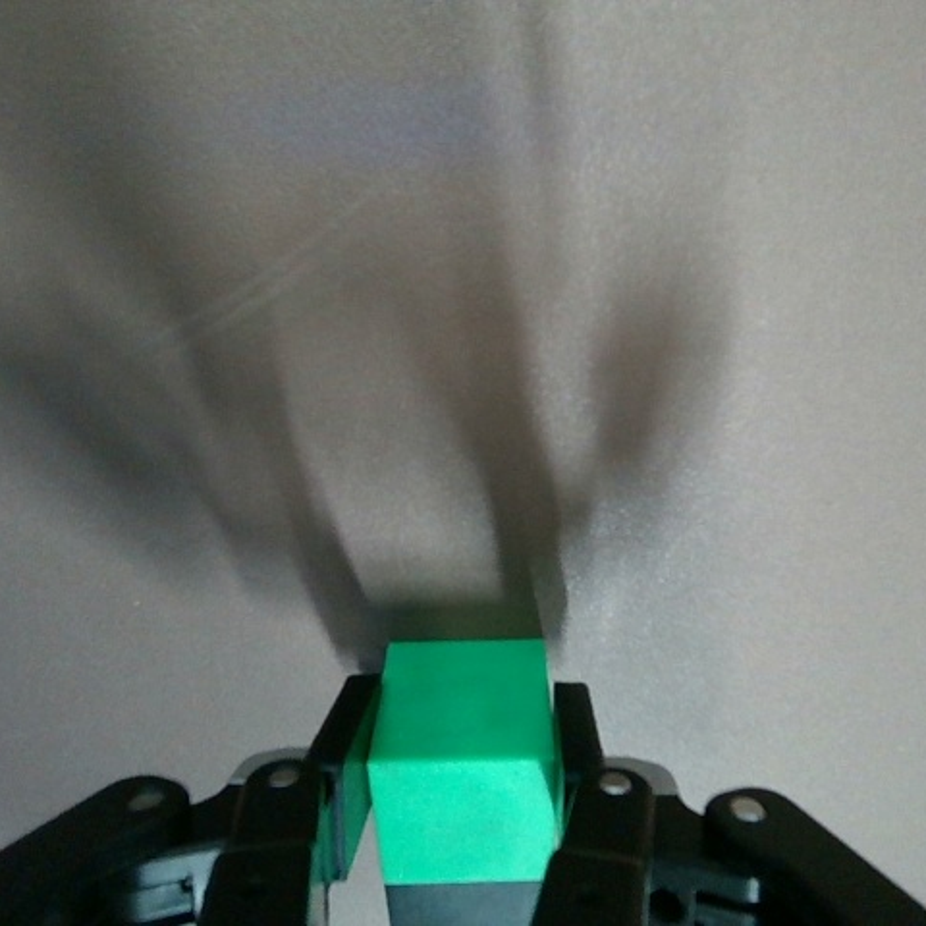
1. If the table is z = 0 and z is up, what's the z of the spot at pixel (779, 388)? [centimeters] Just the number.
0.0
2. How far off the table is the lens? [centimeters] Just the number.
11.9
